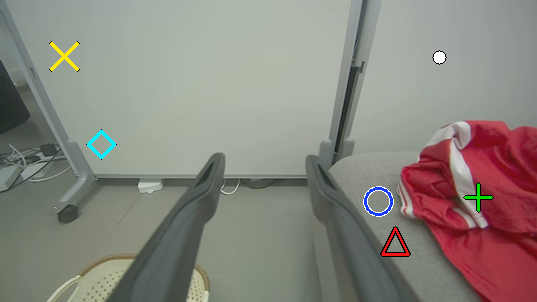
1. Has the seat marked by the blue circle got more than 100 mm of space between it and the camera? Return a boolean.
true
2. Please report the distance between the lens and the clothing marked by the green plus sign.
229 mm
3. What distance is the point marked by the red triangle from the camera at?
267 mm
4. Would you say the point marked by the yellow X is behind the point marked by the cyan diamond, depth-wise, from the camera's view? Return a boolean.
false
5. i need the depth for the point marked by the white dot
570 mm
